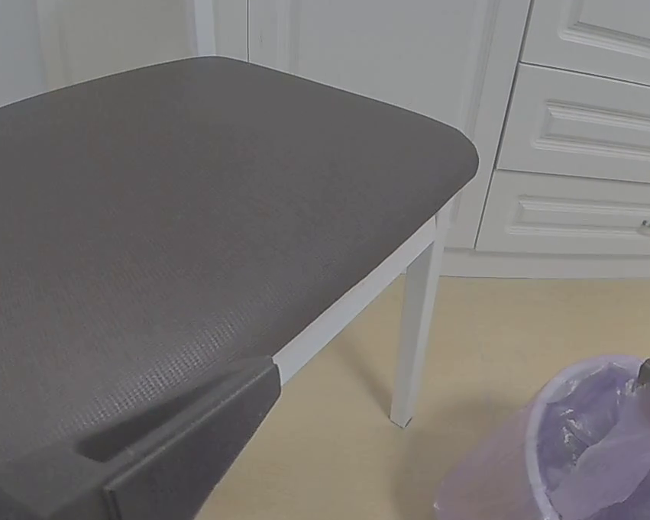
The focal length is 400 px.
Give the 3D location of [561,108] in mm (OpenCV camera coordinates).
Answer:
(355, -228, 499)

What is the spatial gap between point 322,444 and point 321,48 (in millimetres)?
551

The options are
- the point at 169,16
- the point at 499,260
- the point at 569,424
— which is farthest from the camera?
the point at 499,260

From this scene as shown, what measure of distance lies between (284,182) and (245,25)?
0.422 m

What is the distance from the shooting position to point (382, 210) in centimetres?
20.7

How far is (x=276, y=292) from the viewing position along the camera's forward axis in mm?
166

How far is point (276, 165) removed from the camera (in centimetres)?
23.3

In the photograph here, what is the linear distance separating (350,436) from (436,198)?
0.436 metres

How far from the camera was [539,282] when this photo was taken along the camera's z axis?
29.55 inches

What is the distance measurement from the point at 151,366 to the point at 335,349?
1.823 feet

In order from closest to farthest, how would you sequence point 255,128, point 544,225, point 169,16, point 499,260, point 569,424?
point 255,128 → point 569,424 → point 169,16 → point 544,225 → point 499,260

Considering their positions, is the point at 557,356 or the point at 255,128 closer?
the point at 255,128

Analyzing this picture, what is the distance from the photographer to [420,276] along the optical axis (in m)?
0.371

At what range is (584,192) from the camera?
59.3 centimetres

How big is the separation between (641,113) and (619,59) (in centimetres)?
11.0

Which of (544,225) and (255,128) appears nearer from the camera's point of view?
(255,128)

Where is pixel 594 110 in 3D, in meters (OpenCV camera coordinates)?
(0.414, -0.226, 0.487)

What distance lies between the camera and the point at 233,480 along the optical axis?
1.711 feet

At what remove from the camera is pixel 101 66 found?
1.907 feet

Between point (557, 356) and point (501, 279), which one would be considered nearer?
point (557, 356)

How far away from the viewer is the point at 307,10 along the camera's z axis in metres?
0.487

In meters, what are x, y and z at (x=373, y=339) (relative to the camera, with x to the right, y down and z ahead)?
(0.079, 0.135, 0.683)

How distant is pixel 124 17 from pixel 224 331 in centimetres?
59.5
